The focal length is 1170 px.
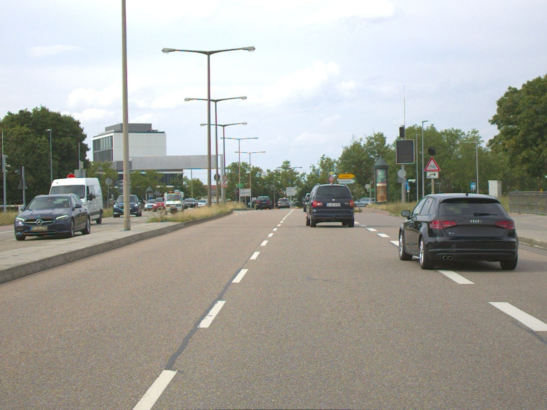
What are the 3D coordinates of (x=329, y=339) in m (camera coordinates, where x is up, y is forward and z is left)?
(-1.34, 11.75, -0.56)

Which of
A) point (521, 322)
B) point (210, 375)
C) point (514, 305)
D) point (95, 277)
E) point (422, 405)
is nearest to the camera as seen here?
point (422, 405)

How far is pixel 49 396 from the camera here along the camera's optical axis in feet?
27.4

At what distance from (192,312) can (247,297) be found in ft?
6.97

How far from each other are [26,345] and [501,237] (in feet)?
37.4

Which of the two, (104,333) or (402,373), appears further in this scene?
(104,333)

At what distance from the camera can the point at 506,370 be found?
9.69 meters

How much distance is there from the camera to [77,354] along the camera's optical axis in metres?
10.4

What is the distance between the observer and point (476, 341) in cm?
1156

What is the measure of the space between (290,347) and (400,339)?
1316 mm

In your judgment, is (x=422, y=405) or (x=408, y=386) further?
(x=408, y=386)

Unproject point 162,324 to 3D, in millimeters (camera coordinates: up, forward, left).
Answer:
(-1296, 12815, 1209)

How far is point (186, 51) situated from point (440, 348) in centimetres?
6152

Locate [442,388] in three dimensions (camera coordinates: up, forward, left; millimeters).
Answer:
(-1367, 8780, -1268)

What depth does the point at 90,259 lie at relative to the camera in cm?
2424

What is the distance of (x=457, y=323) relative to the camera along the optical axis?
1310 centimetres

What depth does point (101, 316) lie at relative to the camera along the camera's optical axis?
13.6 metres

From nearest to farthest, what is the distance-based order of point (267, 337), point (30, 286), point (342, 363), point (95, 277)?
point (342, 363)
point (267, 337)
point (30, 286)
point (95, 277)

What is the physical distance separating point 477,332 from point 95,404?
5467mm

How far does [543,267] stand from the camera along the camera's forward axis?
2262 centimetres

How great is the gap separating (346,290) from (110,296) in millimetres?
3478

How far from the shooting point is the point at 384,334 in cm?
1196

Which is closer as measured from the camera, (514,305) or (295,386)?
(295,386)
